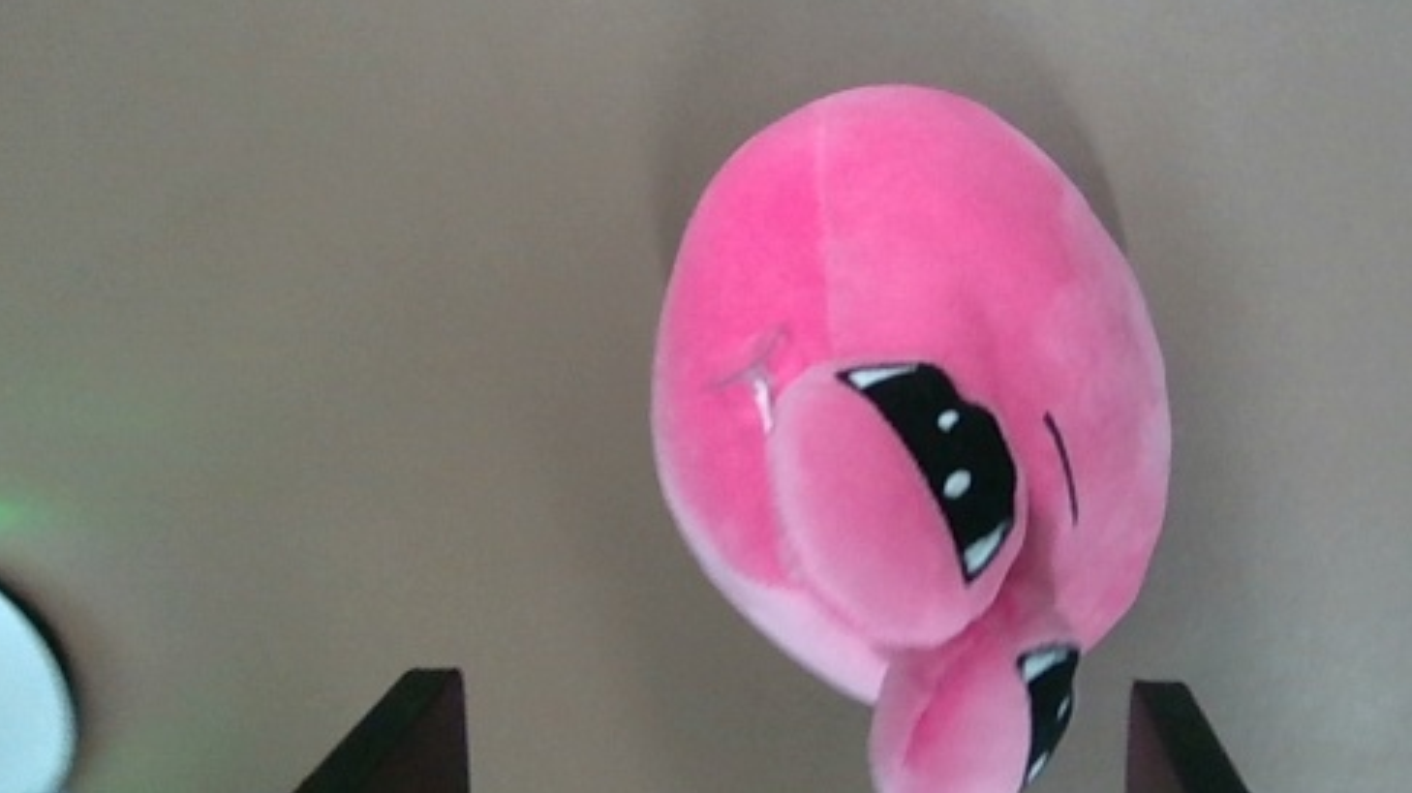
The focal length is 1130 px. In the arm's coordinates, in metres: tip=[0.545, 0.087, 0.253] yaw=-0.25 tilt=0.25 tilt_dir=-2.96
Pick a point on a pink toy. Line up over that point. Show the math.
Pink toy: at (913, 411)
Spot straight below the gripper: (884, 584)
Offset right in the image ≈ 0.002 m
Offset up in the image ≈ 0.029 m
Image right, in the arm's axes = (cos(yaw), sin(yaw)) = (cos(-0.25), sin(-0.25)) = (0.969, -0.247)
Image up, in the arm's axes = (-sin(yaw), cos(yaw)) = (0.247, 0.969)
Move = offset right · image right + offset up · image up = 0.002 · (0.969, -0.247) + 0.029 · (0.247, 0.969) = (0.009, 0.028) m
Goal = tip + move = (0.545, 0.087) + (0.009, 0.028) = (0.554, 0.115) m
Length of the move = √(0.009² + 0.028²) = 0.029 m
Already lined up (within 0.02 m)? 0.029 ≥ 0.02, so no
